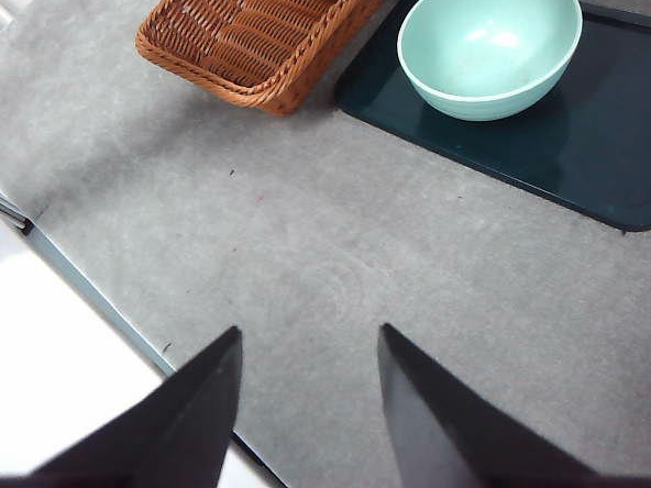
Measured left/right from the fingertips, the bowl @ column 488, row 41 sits 14.3 centimeters to the right.
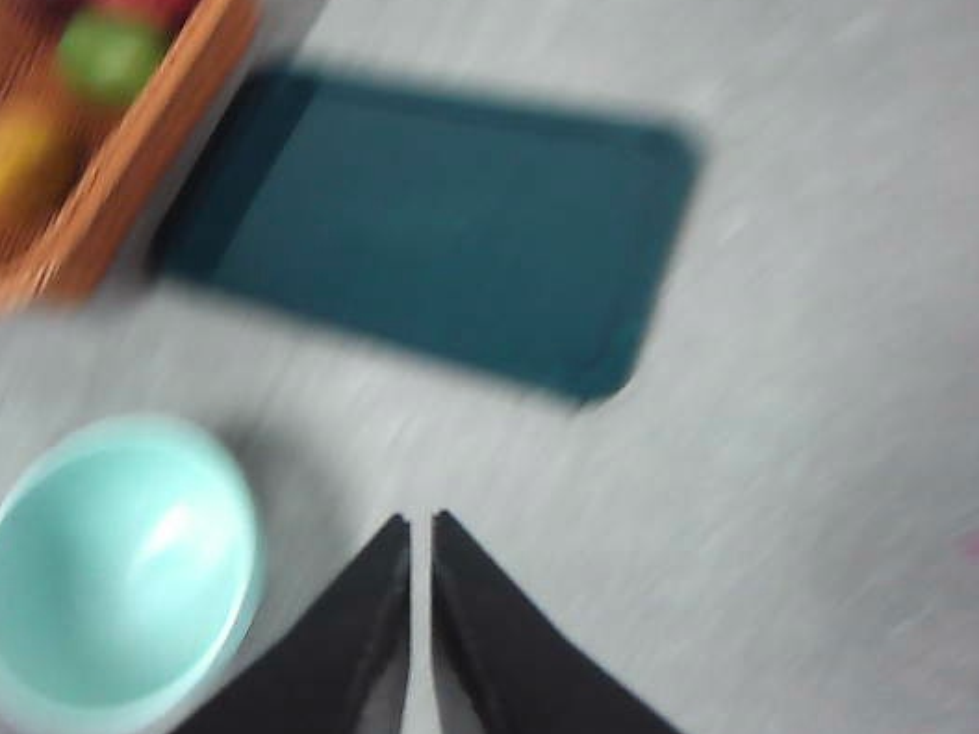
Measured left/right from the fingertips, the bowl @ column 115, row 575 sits 14.0 centimeters to the left.
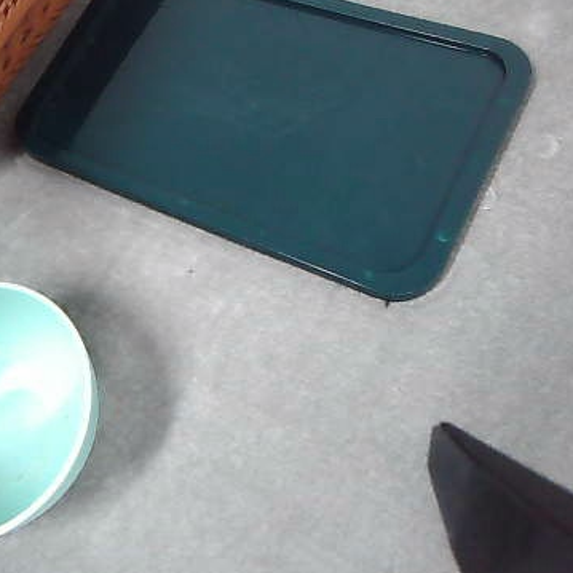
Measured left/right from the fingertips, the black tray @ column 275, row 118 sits 5.2 centimeters to the right.
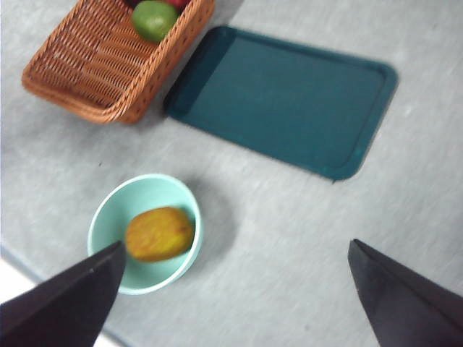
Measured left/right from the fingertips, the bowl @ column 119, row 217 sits 13.3 centimeters to the left.
